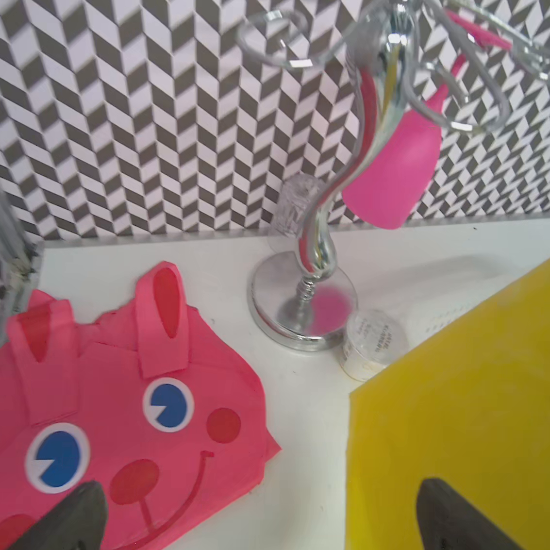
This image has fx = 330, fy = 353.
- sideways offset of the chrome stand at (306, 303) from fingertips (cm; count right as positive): 10
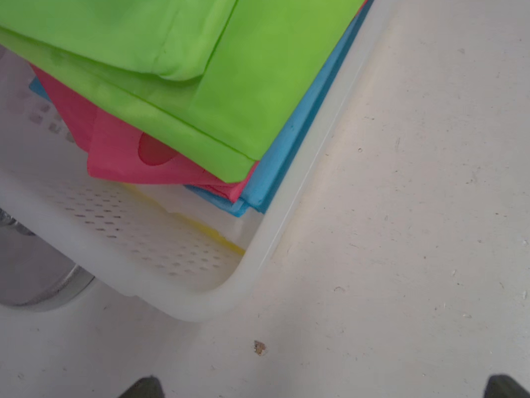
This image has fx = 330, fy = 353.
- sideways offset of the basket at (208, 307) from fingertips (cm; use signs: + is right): -4
